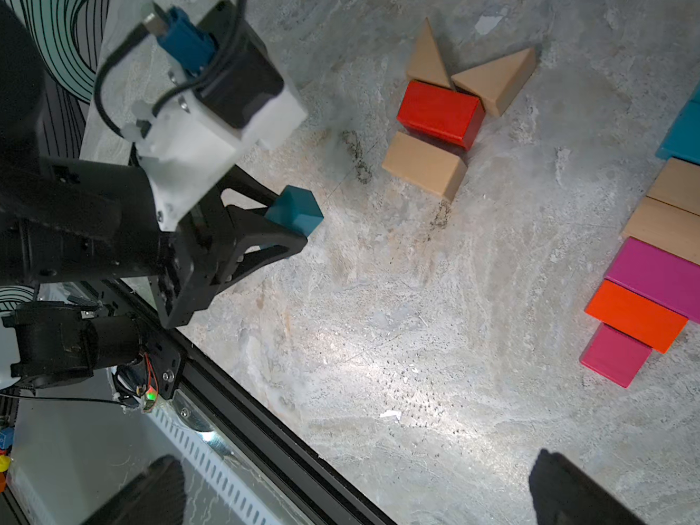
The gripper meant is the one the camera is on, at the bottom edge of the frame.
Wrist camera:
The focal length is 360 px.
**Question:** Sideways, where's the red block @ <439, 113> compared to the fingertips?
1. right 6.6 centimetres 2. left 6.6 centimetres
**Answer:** 1

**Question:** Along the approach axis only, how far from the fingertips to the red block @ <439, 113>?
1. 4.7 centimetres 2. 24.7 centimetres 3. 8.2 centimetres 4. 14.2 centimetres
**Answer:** 2

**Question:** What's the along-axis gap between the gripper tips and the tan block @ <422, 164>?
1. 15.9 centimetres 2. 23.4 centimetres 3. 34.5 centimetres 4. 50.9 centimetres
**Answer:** 2

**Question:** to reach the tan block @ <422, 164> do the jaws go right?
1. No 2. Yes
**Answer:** 2

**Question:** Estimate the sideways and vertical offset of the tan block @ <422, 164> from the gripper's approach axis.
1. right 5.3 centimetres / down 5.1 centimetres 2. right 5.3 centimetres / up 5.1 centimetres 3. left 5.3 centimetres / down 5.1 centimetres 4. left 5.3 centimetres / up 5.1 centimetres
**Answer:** 2

